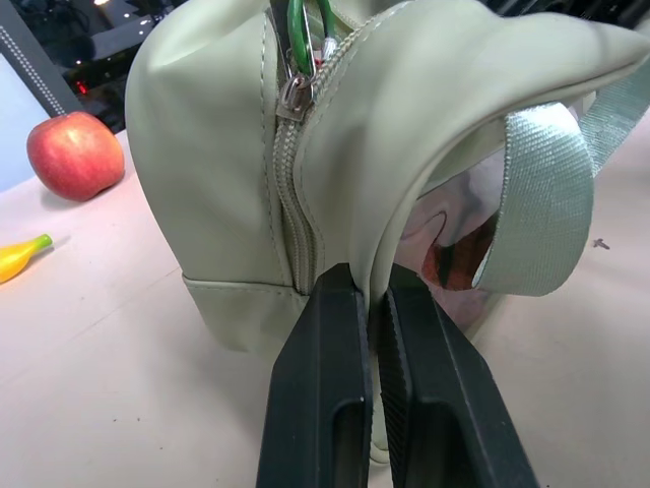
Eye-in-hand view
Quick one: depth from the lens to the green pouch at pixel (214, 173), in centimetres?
11.5 centimetres.
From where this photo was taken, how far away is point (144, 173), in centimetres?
12.4 centimetres.
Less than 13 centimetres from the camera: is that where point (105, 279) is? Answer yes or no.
No.
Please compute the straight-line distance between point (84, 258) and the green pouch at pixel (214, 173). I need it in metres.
0.280 metres.
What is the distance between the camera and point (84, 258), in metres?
0.335 metres.
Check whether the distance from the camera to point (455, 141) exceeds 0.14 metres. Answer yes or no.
No.
